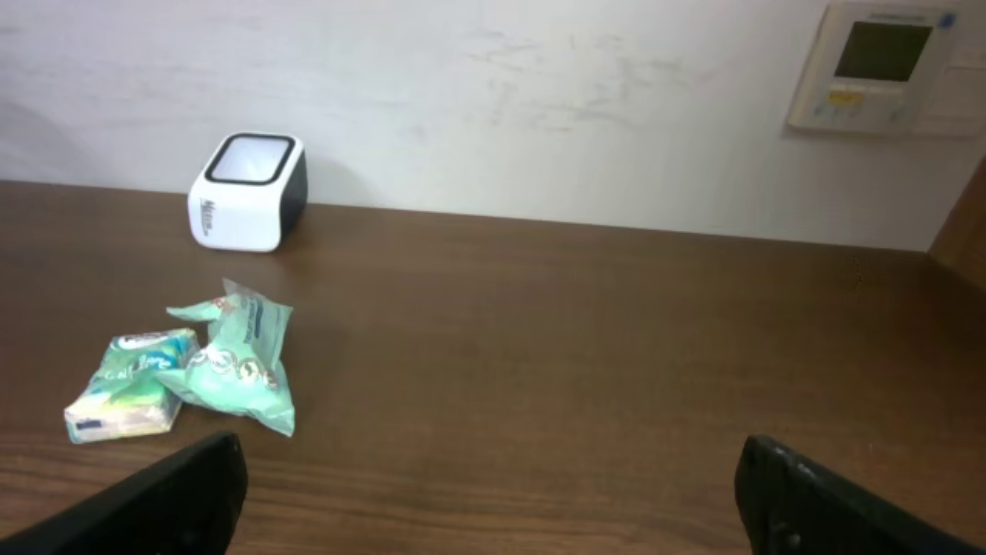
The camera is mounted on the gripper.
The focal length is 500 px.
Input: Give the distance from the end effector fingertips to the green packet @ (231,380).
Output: ~25.5 cm
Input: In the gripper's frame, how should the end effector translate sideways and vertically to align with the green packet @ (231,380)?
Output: left 15.5 cm, down 10.9 cm
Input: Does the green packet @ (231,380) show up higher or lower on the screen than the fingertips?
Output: higher
